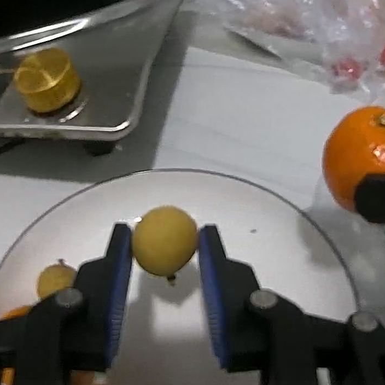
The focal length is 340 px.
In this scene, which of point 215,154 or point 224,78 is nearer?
point 215,154

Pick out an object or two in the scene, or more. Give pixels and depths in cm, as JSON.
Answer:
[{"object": "induction cooker", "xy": [12, 105], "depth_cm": 19.5}, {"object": "orange", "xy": [373, 157], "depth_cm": 10.5}, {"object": "small yellow fruit", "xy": [165, 248], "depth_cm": 11.4}, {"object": "white plate", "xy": [296, 236], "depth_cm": 17.3}, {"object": "black wok", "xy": [55, 7], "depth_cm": 26.4}]

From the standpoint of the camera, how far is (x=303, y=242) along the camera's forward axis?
170mm

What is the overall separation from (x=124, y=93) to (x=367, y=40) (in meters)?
0.269

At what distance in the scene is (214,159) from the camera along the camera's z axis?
0.253 m

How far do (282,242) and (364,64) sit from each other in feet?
0.807

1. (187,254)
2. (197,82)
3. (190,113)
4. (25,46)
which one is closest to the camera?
(187,254)

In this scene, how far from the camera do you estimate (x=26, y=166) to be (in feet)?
0.831

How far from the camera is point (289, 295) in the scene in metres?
0.166

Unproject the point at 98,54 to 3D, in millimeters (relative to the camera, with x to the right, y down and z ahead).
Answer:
(-66, -96, 215)

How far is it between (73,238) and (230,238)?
8.9 cm

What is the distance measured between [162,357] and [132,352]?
0.047 feet

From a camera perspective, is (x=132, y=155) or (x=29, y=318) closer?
(x=29, y=318)

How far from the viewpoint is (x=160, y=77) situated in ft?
1.137

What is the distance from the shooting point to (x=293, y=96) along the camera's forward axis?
31.3cm

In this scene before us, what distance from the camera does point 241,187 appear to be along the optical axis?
19.0 centimetres

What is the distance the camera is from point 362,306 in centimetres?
16.2

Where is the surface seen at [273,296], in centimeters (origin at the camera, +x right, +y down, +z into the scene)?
(2.1, 2.8, 8.4)
